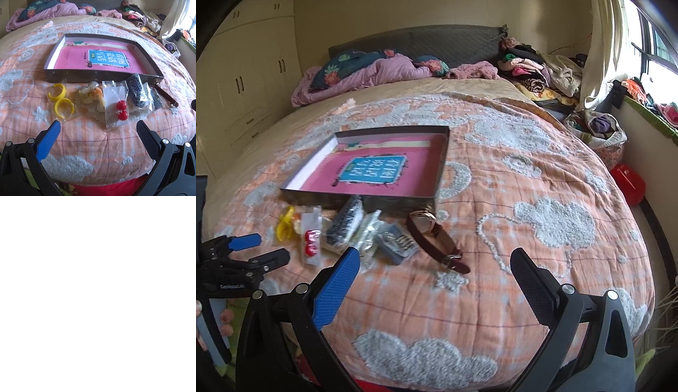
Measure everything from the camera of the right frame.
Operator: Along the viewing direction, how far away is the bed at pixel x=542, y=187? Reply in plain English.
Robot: It's roughly 27.9 cm from the lens.
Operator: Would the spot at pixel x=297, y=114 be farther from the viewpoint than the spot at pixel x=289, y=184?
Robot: Yes
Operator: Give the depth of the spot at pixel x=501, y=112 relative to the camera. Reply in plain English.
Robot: 57.2 cm, roughly.
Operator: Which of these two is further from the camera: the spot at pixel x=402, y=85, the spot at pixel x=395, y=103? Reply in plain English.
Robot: The spot at pixel x=402, y=85 is farther.
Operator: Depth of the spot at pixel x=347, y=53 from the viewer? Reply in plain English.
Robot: Roughly 115.7 cm from the viewpoint.
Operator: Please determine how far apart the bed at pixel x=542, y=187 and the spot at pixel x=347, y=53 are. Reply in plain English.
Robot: 185.7 cm
